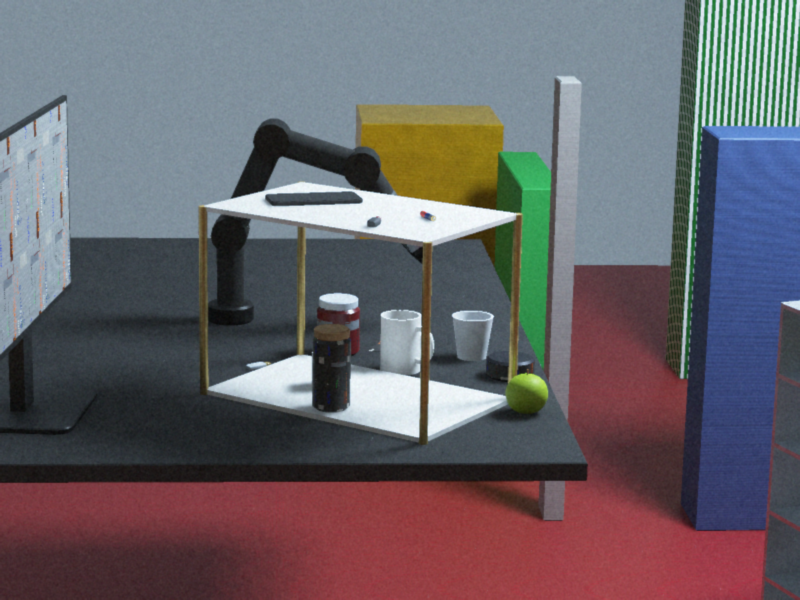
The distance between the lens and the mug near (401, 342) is three hundred thirty-eight centimetres.
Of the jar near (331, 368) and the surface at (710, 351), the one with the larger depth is the surface at (710, 351).
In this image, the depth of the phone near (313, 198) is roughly three hundred twenty-three centimetres.
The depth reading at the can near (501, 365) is three hundred thirty-six centimetres.
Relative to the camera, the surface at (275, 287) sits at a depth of four hundred one centimetres.
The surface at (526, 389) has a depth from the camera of three hundred sixteen centimetres.
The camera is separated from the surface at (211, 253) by four hundred thirty centimetres.
